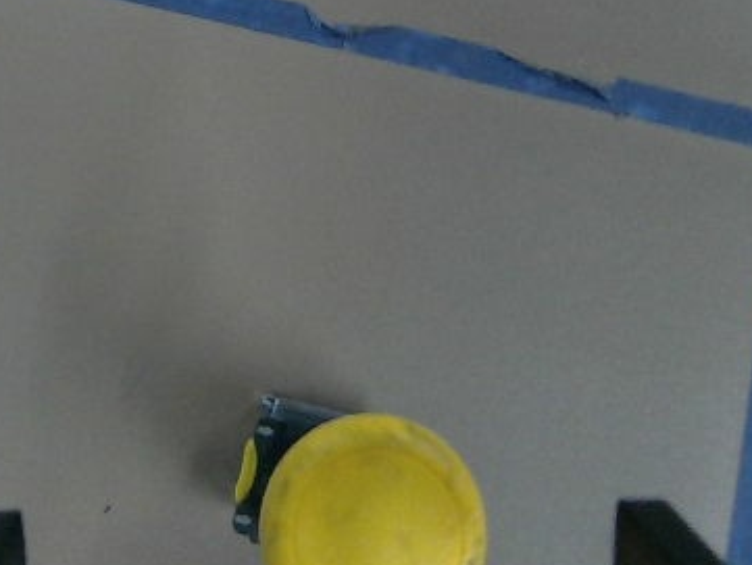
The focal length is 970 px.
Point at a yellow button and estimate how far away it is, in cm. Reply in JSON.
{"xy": [373, 528], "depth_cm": 16.4}
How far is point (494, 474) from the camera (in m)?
0.237
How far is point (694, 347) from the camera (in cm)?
24.3
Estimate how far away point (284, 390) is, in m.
0.237
